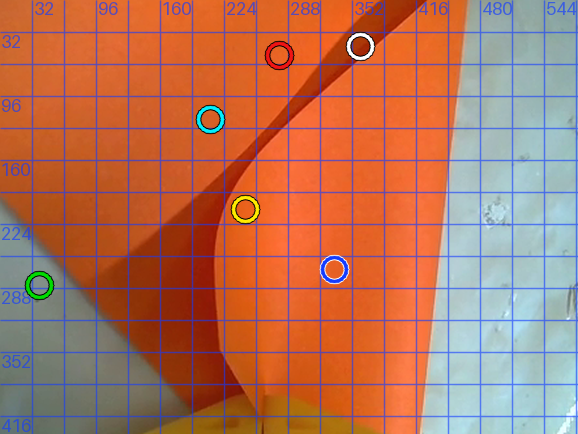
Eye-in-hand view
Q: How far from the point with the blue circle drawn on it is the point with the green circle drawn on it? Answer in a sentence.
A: distance from the point with the green circle drawn on it to the point with the blue circle drawn on it is roughly 0.052 m
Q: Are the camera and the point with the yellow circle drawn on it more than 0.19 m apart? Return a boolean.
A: False
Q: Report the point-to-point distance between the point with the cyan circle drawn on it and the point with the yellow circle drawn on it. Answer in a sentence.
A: The distance separating the point with the cyan circle drawn on it and the point with the yellow circle drawn on it is roughly 0.017 m.
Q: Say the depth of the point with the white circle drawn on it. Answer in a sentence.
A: Measured from the camera, the point with the white circle drawn on it is 0.101 m away.
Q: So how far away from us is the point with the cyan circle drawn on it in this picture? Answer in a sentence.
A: The point with the cyan circle drawn on it lies at roughly 0.087 m from the camera.
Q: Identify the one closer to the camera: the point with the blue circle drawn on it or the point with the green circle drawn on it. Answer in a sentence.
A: Comparing the point with the blue circle drawn on it and the point with the green circle drawn on it, the smaller distance from the camera belongs to the point with the green circle drawn on it.
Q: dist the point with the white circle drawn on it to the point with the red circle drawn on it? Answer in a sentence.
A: From the point with the white circle drawn on it to the point with the red circle drawn on it it is 0.018 m.
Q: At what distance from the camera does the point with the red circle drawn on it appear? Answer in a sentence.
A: The camera is separated from the point with the red circle drawn on it by 0.093 m.
